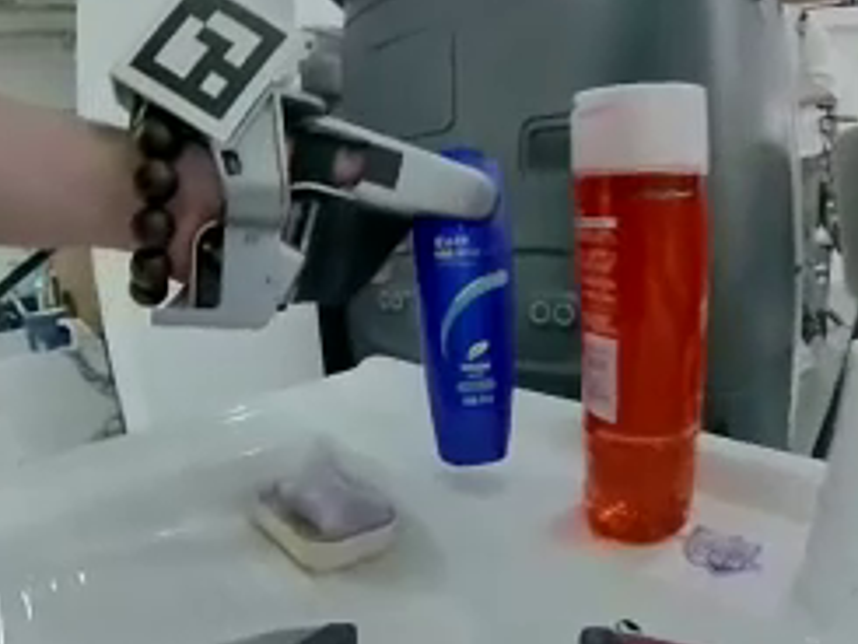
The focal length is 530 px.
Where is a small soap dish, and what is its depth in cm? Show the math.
Location: (327, 512)
Edges: (287, 552), (362, 478)
Size in pixels = √((362 - 287)² + (552 - 478)²) = 105 px
True size ≈ 7.3 cm
Distance from the camera = focal length · true size / size in pixels = 530 · 7.3 / 105 = 36.8 cm
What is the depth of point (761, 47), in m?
0.437
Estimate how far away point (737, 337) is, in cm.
47.4
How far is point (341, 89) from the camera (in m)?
0.644
